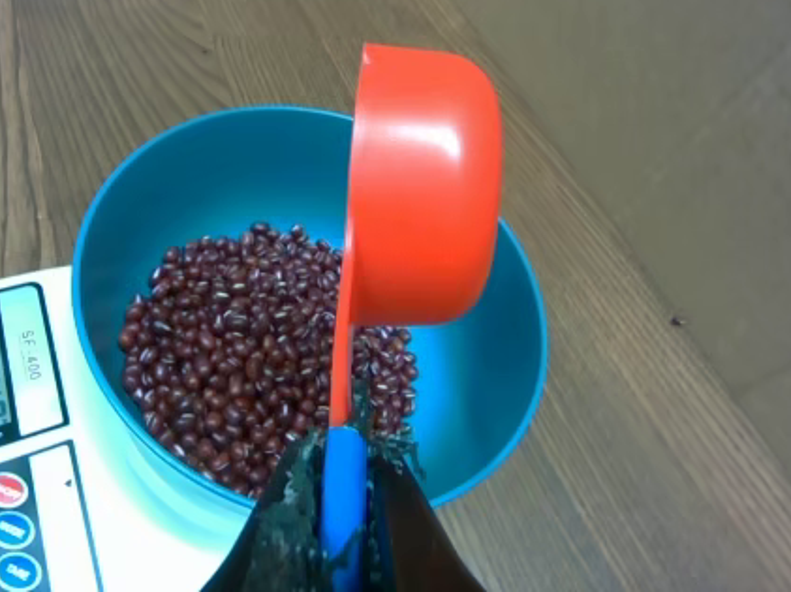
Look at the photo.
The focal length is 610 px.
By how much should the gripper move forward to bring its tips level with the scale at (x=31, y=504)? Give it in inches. 3.5 inches
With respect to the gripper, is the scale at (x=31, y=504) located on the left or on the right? left
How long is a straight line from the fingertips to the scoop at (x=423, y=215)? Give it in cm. 4.4 centimetres
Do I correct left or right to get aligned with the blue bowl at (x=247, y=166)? left
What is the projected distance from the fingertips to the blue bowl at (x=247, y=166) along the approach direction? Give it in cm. 18.9 centimetres
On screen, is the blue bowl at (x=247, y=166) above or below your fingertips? above
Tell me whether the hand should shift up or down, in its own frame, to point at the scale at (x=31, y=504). down
